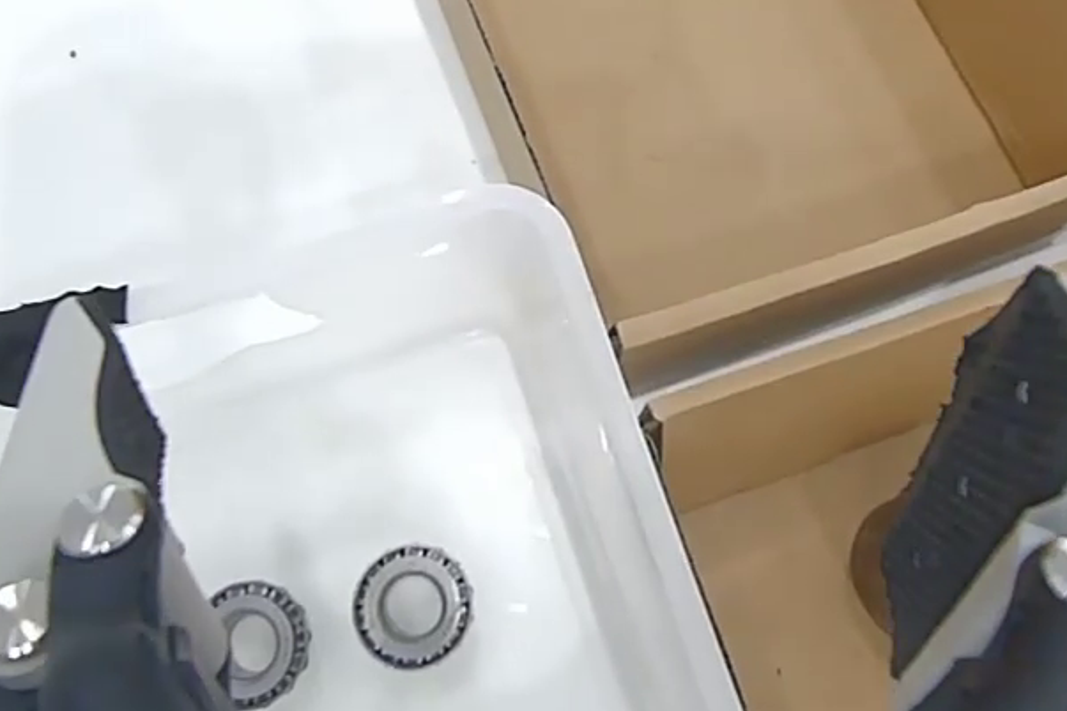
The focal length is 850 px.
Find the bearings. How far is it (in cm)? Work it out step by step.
Location: (413, 602)
Edges: (412, 543), (412, 671)
Apparent span = 671 - 543 = 128 px
Actual span ≈ 3.8 cm
Distance = focal length * actual span / apparent span = 850 * 3.8 / 128 = 25.2 cm
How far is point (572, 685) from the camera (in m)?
0.274
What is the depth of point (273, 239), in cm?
32.0
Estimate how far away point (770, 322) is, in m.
0.262
